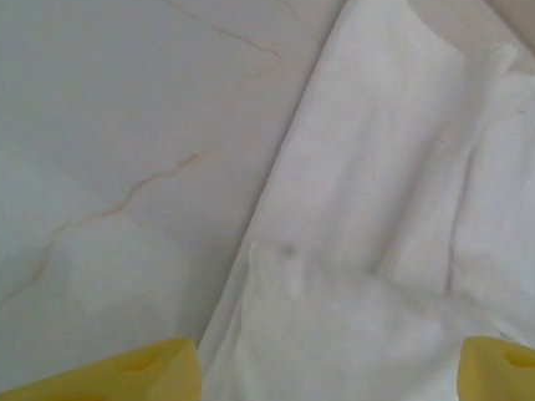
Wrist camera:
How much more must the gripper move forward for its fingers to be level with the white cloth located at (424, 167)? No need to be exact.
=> 19 centimeters ahead.
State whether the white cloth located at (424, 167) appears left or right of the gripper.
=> I'm going with right.
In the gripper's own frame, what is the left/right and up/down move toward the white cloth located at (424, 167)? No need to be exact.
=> Move the gripper 6 centimeters to the right and 5 centimeters down.
